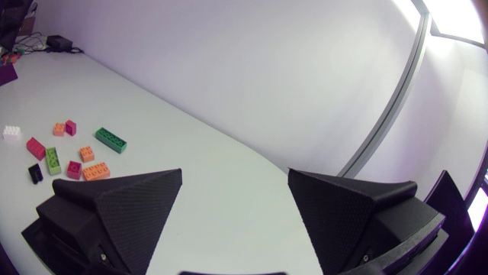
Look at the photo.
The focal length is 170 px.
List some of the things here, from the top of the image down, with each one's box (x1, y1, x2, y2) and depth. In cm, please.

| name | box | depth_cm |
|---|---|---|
| lime green toy brick | [95, 128, 127, 154] | 36.0 |
| orange toy brick | [82, 163, 110, 181] | 27.7 |

